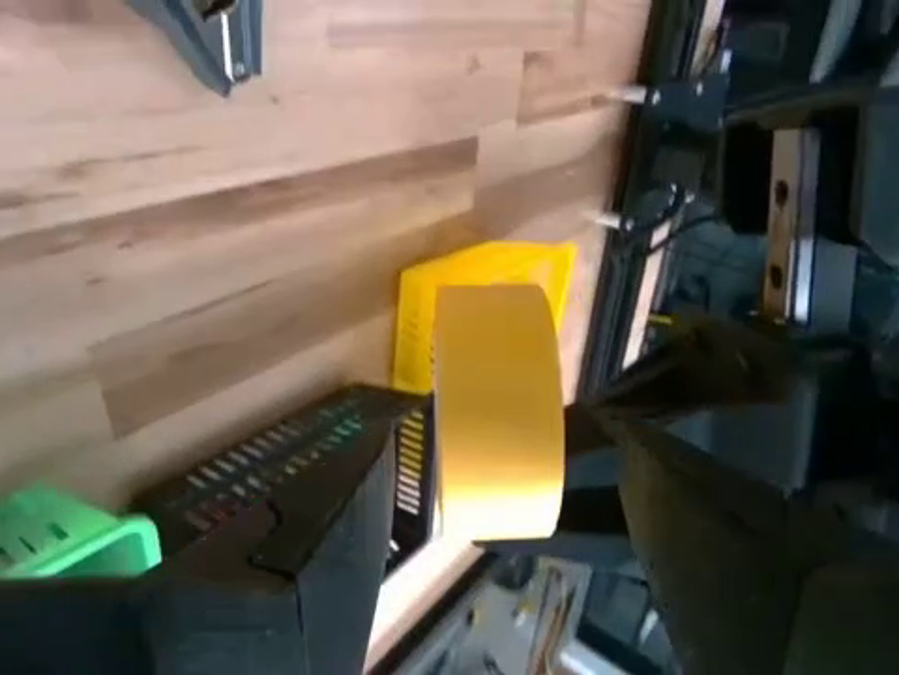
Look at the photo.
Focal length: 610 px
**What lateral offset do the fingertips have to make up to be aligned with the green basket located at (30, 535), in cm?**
left: 14.3 centimetres

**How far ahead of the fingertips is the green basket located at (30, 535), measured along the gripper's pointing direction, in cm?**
5.8 centimetres

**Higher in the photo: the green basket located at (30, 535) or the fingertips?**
the fingertips

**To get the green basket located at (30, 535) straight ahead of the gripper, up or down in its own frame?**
down

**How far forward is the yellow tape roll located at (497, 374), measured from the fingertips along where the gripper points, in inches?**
0.7 inches

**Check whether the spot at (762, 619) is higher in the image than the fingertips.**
no

